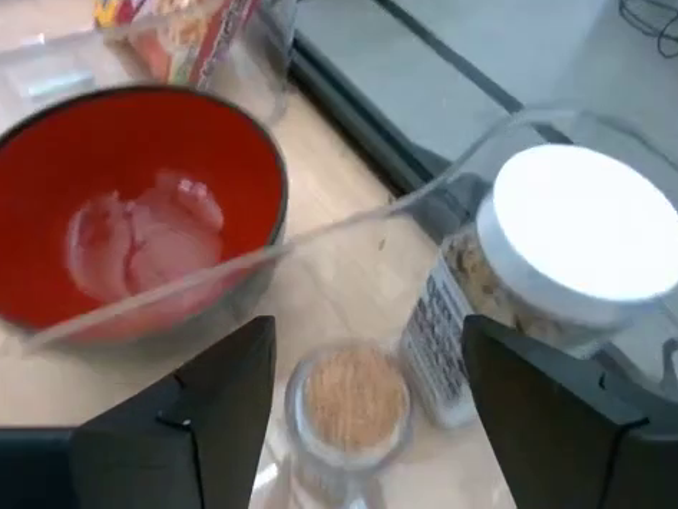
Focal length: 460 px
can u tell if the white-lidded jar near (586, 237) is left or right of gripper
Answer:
right
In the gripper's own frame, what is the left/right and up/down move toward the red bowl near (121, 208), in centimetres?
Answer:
left: 9.7, then up: 0.4
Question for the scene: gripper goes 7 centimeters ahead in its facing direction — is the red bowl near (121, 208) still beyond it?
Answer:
Yes
